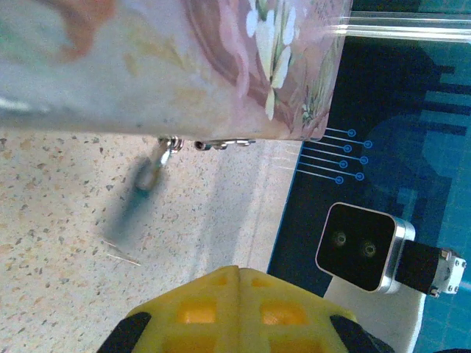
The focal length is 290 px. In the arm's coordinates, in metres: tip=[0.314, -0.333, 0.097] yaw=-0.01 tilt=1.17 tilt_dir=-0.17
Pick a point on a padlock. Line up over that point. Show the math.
Padlock: at (140, 195)
Where the gripper would land: (56, 210)
Offset right in the image: about 0.045 m
Offset up in the image: about -0.026 m (measured parallel to the ground, though from here the point appears above the landing spot)
Image right, in the arm's axes = (cos(yaw), sin(yaw)) = (cos(-0.01), sin(-0.01)) = (1.000, -0.010)
Image up, in the arm's axes = (-sin(yaw), cos(yaw)) = (0.010, 1.000)
Move = offset right * image right + offset up * image up = 0.045 * (1.000, -0.010) + (-0.026) * (0.010, 1.000) = (0.045, -0.026) m
New position = tip + move = (0.314, -0.333) + (0.045, -0.026) = (0.359, -0.359) m
Distance to move = sqrt(0.045^2 + (-0.026)^2) = 0.052 m
Lined up to begin with (within 0.02 m)? 0.052 >= 0.02, so no
